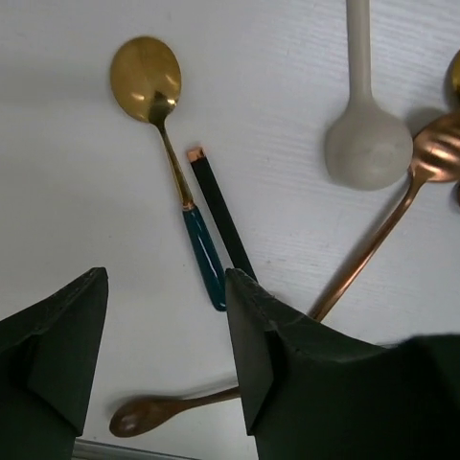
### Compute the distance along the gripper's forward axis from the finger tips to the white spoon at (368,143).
~89 mm.

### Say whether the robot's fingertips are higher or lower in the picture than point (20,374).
Higher.

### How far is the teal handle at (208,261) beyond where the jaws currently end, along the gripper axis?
~66 mm.

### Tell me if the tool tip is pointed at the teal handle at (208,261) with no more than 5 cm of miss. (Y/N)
N.

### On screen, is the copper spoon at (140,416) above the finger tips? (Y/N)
N.

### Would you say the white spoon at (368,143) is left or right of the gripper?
Right.

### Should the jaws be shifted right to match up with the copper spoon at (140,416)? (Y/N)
N.

